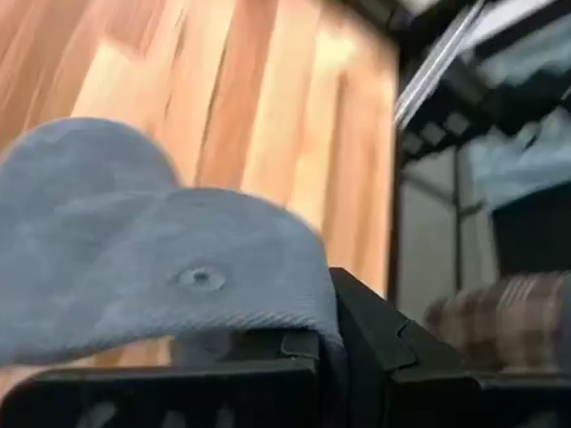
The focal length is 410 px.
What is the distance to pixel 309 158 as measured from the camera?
0.409m

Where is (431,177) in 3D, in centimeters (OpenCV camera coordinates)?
(73.6, -18.4, 203.3)

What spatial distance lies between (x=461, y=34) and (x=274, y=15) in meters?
0.221

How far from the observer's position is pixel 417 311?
1684 millimetres

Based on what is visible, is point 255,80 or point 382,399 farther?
point 255,80

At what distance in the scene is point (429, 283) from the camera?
179.4 centimetres

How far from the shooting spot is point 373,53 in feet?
1.743

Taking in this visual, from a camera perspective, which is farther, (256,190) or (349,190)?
(349,190)

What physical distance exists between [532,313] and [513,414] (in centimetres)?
81.2

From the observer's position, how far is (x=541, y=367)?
2.208 feet

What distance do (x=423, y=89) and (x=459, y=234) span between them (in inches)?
68.97

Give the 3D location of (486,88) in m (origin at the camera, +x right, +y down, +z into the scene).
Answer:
(0.329, -0.206, 0.654)

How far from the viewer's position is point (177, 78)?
338mm

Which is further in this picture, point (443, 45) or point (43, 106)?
point (443, 45)

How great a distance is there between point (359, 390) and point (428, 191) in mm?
2038

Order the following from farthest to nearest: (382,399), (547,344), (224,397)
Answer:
(547,344), (382,399), (224,397)

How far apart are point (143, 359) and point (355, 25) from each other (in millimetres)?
461

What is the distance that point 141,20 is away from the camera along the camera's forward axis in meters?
0.329

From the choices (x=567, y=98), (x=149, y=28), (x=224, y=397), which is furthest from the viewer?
(x=567, y=98)

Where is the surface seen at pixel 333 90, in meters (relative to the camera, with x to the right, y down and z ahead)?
(0.054, -0.140, 0.461)

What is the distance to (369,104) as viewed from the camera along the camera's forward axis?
1.634 feet

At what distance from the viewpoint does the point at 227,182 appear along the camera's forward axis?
34.4cm

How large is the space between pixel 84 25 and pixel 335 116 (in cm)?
25.4
